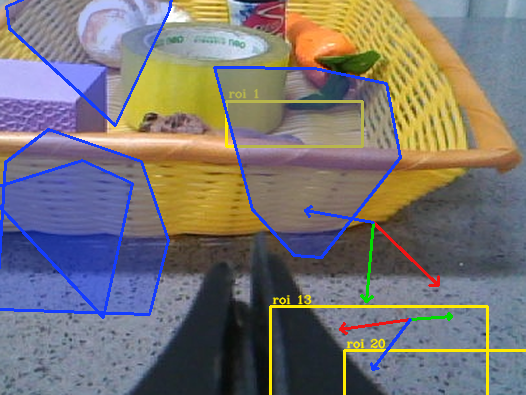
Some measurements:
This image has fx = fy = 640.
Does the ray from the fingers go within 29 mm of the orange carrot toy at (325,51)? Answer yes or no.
No.
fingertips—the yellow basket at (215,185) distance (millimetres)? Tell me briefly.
approx 148 mm
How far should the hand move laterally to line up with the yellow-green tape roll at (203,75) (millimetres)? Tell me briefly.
24 mm to the left.
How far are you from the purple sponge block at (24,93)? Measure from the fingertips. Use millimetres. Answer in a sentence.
I estimate 202 mm.
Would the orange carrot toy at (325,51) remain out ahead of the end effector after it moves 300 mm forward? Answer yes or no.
Yes.
